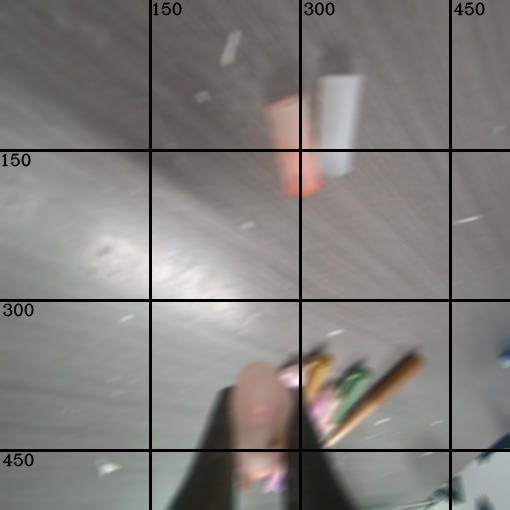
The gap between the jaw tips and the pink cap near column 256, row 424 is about 0.8 inches.
